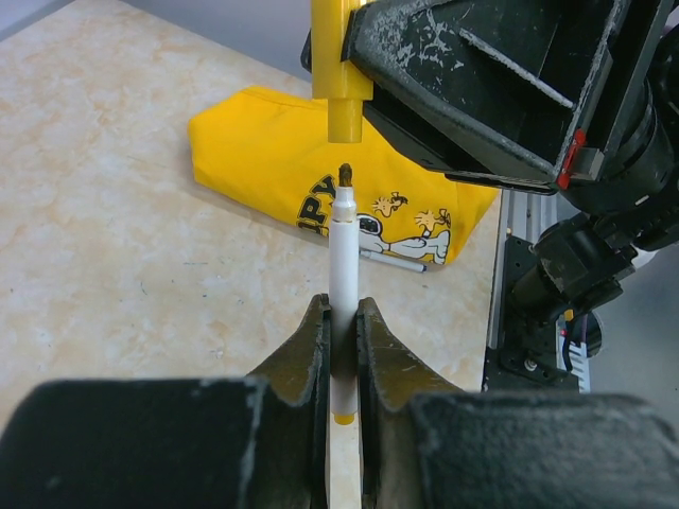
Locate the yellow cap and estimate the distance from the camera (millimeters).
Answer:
(342, 74), 96 millimeters

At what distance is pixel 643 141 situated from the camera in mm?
183

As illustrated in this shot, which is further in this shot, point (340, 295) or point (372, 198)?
point (372, 198)

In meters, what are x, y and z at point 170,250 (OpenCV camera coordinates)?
(-0.182, -0.005, 0.432)

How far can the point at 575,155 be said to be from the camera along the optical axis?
135 millimetres

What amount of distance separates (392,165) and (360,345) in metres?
0.408

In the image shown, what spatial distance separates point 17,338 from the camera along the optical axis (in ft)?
1.146

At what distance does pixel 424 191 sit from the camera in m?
0.480

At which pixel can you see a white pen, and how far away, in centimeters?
(343, 255), 12.0 centimeters

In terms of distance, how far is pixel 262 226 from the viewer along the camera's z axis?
479 mm

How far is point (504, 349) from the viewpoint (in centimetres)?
46.5

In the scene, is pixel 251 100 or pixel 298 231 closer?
pixel 298 231

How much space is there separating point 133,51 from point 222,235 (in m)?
0.339

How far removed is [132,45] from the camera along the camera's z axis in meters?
0.590

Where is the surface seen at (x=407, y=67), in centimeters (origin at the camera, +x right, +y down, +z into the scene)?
(1.5, -4.6, 10.0)

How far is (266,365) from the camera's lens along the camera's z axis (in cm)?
8.7

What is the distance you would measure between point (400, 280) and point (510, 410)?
0.458 meters

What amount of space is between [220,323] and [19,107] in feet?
1.181

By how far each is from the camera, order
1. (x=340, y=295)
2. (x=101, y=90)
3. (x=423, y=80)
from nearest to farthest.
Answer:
(x=423, y=80) < (x=340, y=295) < (x=101, y=90)
